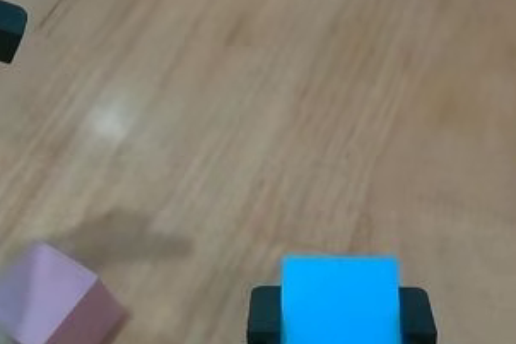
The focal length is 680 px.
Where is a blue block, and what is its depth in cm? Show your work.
Pixel: (340, 300)
Edge pixels: (282, 324), (398, 324)
Apparent size = 398 - 282 = 116 px
Real size: about 2.6 cm
Distance from the camera = focal length * real size / apparent size = 680 * 2.6 / 116 = 15.2 cm
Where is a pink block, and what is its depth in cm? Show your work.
Pixel: (48, 300)
Edge pixels: (9, 271), (100, 343)
Apparent size = sqrt((100 - 9)^2 + (343 - 271)^2) = 116 px
Real size: about 4.0 cm
Distance from the camera = focal length * real size / apparent size = 680 * 4.0 / 116 = 23.4 cm
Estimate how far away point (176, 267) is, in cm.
25.7
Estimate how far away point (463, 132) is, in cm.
28.3
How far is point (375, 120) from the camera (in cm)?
29.1
